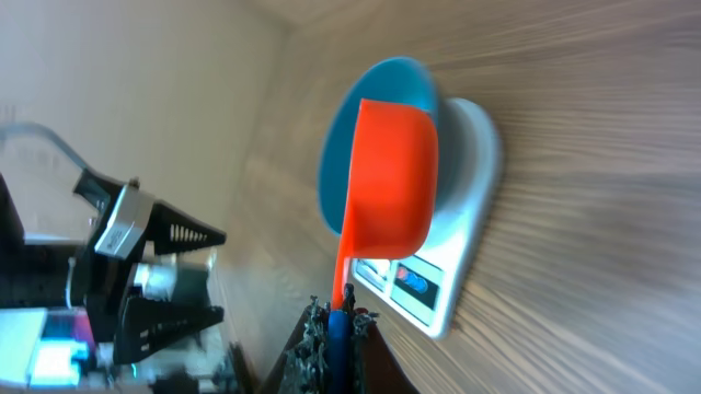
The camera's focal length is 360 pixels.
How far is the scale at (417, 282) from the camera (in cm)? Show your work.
True span ≈ 19.8 cm
Edges: (394, 308), (496, 130)
Span in the image = sqrt((496 - 394)^2 + (308 - 130)^2) = 205 px
Depth = focal length * true span / span in the image = 360 * 19.8 / 205 = 34.8 cm
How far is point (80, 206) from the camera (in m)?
0.91
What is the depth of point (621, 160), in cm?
24.0
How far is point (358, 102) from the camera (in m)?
0.38
